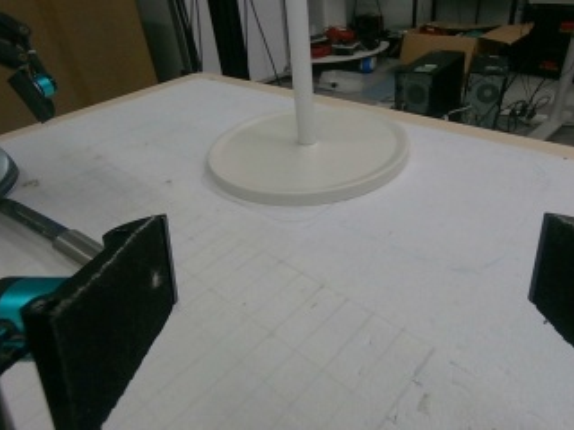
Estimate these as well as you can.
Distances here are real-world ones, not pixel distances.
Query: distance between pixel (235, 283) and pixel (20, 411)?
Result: Looks like 12.7 centimeters.
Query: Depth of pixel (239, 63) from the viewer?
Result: 148.3 centimeters or so.
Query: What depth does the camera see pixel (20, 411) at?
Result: Roughly 20.3 centimeters.
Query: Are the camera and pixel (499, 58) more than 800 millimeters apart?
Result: Yes
